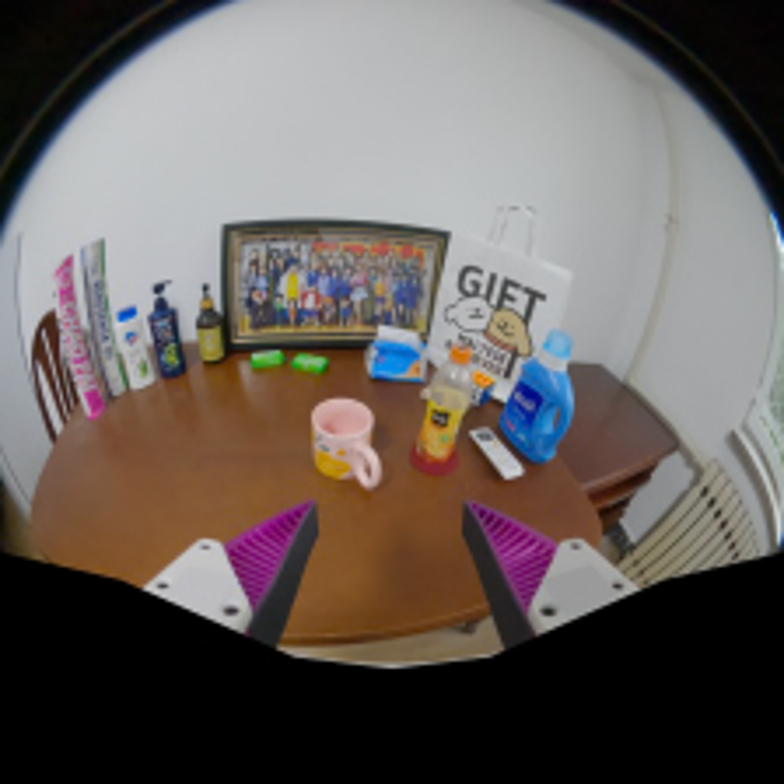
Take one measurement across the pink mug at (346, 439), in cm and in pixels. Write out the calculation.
True size ≈ 15.0 cm
Edges: (346, 400), (346, 477)
Size in the image = 477 − 400 = 77 px
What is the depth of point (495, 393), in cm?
86.4
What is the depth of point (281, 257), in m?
0.84
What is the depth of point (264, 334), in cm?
93.1
